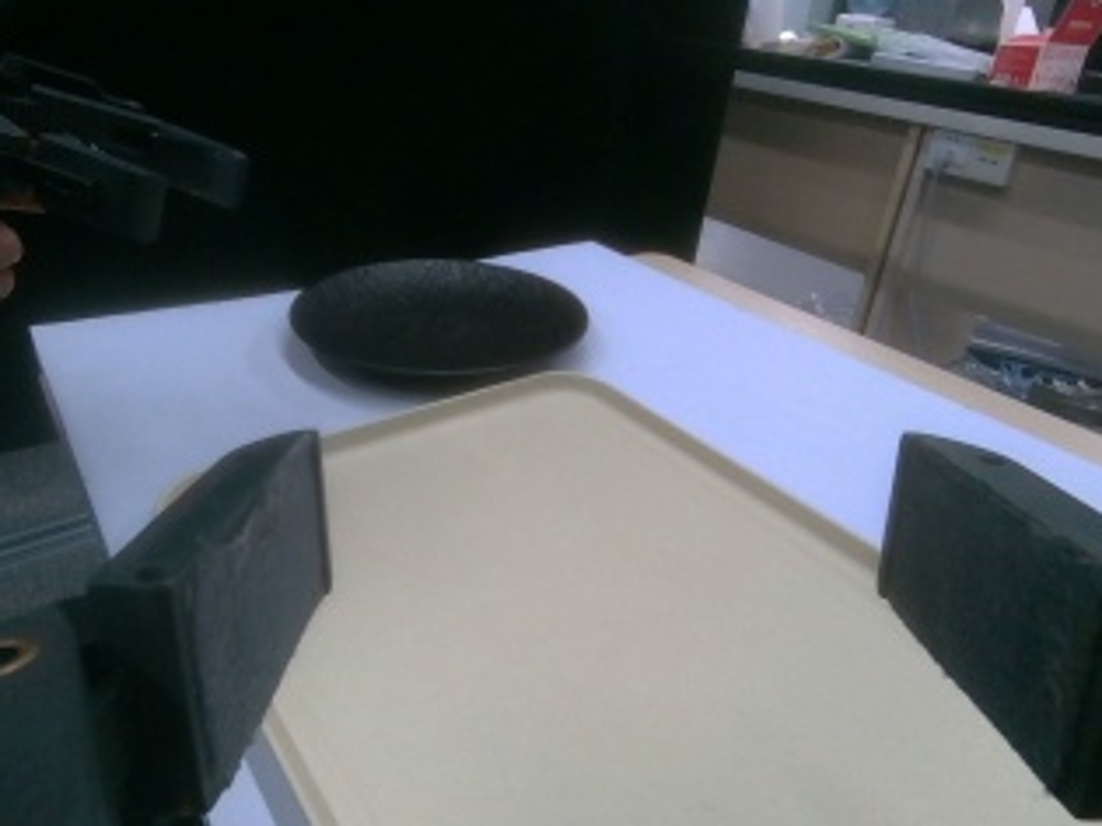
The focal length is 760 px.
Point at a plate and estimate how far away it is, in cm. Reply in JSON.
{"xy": [439, 316], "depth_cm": 57.7}
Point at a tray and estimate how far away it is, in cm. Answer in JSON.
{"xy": [582, 593], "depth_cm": 33.4}
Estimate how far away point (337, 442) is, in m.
0.411
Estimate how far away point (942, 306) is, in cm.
112.5
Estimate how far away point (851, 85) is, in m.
1.072
